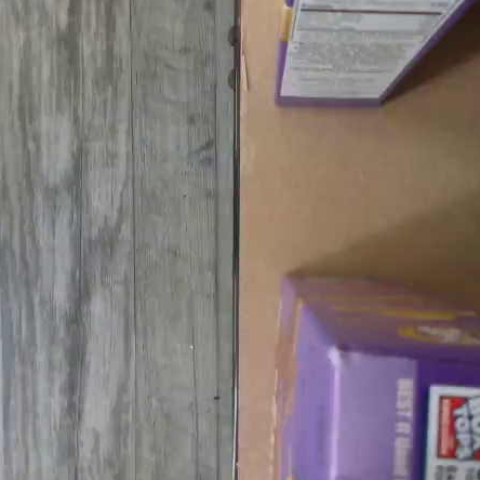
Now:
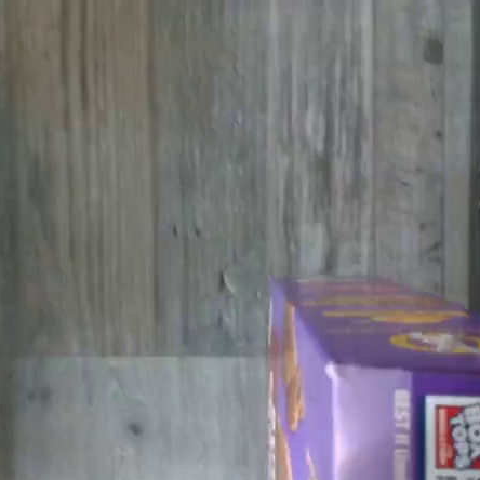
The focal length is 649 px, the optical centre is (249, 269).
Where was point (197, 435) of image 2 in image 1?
out of view
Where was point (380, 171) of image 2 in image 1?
[137, 50]
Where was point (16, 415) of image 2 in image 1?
out of view
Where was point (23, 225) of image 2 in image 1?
out of view
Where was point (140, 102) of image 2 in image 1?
out of view
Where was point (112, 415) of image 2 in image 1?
out of view
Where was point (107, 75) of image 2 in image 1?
out of view
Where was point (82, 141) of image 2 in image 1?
out of view
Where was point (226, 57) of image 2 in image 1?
out of view
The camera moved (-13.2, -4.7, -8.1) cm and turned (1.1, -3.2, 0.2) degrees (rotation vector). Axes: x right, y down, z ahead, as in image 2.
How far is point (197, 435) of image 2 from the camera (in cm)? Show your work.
Match in image 1: out of view, so can't triangulate
Estimated depth ≈ 46.5 cm
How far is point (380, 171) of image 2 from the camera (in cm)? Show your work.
Match in image 1: (137, 50)
Lens distortion: small
With the camera's turn undone = (137, 50) rotated by (-1.1, 3.2, -0.2) degrees = (174, 66)
Disparity in x = 174 − 380 = -206 px
Pixels from centre = 174 − 249 = -75 px
Depth = (focal length × move right − pixels from centre × move ahead) ÷ disparity = (649 × (-13.2) − (-75) × (-8.1)) ÷ (-206) = (-8566.8 − 607.5) ÷ (-206) = -9174.3 ÷ (-206) = 44.5 cm
